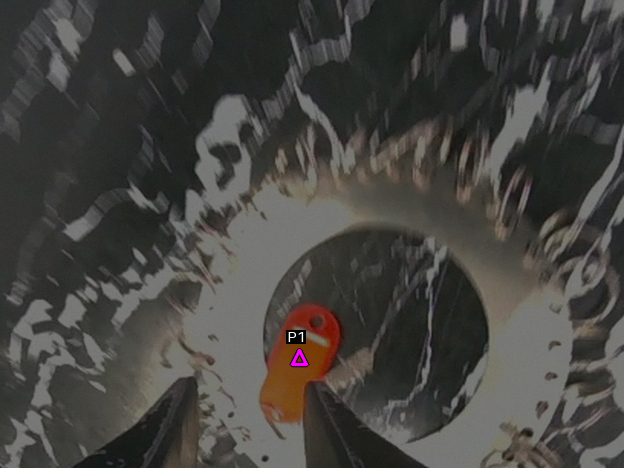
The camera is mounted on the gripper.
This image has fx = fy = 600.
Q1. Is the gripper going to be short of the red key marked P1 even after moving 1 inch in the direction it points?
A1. yes

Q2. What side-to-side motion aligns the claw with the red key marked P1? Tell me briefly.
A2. 0.7 inches right, approximately.

